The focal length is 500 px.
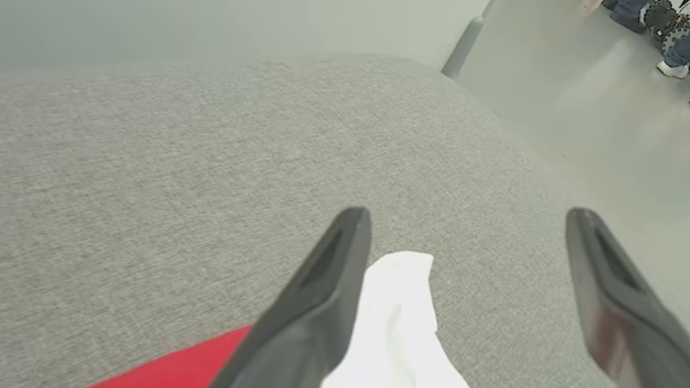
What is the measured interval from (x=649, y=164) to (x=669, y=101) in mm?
770

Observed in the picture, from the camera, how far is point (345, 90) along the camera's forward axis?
1.292ft

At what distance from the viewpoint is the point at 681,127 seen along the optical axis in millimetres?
1959

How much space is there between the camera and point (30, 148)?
0.252 meters

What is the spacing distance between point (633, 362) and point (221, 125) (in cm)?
27.5

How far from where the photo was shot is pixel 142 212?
24.3cm

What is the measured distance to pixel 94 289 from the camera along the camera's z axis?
0.210 m

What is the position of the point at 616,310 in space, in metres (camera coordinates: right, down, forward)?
(0.041, 0.018, 0.069)

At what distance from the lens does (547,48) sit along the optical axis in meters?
1.960

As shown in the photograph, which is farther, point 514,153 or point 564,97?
point 564,97

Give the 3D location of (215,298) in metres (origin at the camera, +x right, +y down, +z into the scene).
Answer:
(-0.053, 0.044, 0.223)

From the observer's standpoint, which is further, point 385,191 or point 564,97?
point 564,97

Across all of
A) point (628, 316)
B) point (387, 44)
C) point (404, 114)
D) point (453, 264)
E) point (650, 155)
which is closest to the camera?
point (628, 316)

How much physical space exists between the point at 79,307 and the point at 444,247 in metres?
0.182

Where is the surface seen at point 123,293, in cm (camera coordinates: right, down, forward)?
(-8.4, 3.9, 21.2)

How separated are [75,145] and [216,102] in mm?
86

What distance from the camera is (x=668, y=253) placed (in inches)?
49.56

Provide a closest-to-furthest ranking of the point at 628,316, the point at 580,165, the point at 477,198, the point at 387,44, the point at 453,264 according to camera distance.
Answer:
1. the point at 628,316
2. the point at 453,264
3. the point at 477,198
4. the point at 387,44
5. the point at 580,165

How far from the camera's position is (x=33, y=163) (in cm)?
24.5

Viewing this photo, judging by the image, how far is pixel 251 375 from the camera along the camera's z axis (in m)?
0.069

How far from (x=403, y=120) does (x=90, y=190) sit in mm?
222

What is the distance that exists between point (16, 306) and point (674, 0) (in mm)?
3443

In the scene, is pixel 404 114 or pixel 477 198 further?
pixel 404 114
